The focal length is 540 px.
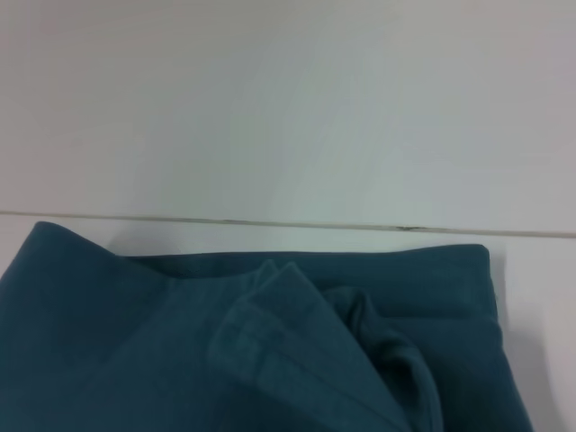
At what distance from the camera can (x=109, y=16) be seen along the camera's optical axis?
22.37 inches

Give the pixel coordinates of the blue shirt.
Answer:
[269, 342]

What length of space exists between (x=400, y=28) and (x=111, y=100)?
248mm

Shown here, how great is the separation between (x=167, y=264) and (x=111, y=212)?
0.232 ft

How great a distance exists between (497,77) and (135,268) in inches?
10.77

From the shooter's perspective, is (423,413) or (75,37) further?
(75,37)

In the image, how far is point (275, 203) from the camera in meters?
0.349

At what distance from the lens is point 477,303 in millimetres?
274

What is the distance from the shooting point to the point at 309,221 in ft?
1.097

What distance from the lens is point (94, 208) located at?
38.3 centimetres

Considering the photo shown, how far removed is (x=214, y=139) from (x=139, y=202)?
0.239 ft

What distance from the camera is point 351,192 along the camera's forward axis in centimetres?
34.2

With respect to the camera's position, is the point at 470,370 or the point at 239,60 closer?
the point at 470,370

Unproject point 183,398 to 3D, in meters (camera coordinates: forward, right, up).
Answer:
(0.258, -0.052, -0.084)

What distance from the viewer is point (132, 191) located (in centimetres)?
38.6

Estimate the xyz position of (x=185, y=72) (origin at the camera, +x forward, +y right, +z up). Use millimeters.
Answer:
(471, -92, 126)

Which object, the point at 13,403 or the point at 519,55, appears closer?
the point at 13,403

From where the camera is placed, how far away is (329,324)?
0.823ft
